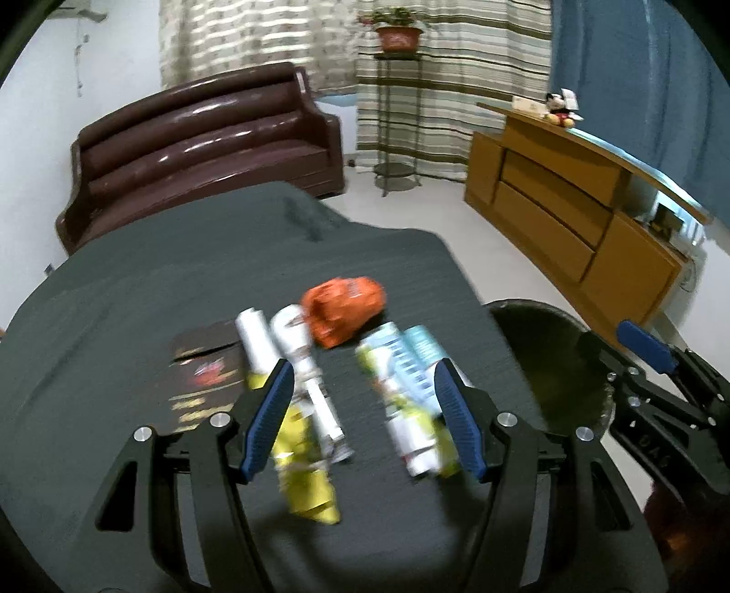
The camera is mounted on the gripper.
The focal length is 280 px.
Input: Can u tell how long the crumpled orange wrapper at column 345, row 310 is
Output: 0.060 m
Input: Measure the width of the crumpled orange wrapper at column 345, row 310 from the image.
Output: 0.042 m
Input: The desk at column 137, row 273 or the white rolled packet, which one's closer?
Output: The white rolled packet
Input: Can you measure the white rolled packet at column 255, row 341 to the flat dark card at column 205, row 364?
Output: 0.041 m
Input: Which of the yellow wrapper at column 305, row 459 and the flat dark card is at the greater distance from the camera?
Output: The flat dark card
